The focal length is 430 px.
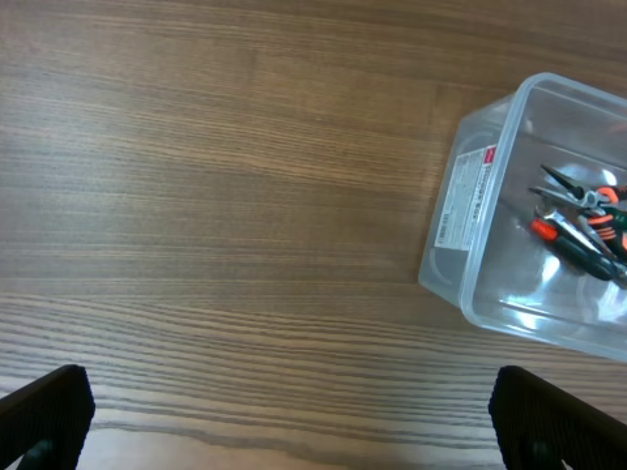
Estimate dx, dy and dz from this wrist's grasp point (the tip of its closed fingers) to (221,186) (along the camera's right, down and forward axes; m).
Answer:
(-0.073, -0.075, 0.260)

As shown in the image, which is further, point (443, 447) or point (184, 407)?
point (443, 447)

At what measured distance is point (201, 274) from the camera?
0.357 m

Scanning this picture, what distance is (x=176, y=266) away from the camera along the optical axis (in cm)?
35.3

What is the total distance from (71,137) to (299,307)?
9.25 inches

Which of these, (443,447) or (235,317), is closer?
(235,317)

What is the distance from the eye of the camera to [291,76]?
360 mm

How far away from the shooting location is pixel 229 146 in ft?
1.160

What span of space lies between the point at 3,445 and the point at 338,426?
0.366 meters

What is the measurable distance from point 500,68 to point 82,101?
1.202 feet

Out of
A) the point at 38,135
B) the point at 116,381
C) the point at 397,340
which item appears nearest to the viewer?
the point at 38,135

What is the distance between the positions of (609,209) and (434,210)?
17.2 cm

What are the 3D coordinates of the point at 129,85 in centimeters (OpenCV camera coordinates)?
(-14.8, -12.0, 33.4)

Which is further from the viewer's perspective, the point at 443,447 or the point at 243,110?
the point at 443,447

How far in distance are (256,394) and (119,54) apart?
309 millimetres

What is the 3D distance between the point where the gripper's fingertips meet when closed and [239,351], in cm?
28.9

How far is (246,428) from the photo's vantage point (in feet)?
1.234

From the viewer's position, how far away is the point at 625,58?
0.424 meters

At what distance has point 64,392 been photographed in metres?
0.082

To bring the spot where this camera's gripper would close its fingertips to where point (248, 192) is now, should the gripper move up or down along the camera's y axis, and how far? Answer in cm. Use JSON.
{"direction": "up", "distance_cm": 7.0}

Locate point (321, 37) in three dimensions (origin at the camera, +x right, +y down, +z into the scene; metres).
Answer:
(0.007, -0.169, 0.362)

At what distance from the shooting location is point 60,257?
1.093 feet

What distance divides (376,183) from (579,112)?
6.59 inches

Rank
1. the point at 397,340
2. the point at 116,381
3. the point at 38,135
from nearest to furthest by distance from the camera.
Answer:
the point at 38,135, the point at 116,381, the point at 397,340

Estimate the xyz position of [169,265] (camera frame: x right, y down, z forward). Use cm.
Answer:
(-12.2, 2.6, 35.1)

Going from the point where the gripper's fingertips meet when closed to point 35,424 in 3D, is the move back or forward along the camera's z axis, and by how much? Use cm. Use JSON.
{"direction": "back", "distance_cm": 2.2}

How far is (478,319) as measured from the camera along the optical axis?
306 millimetres
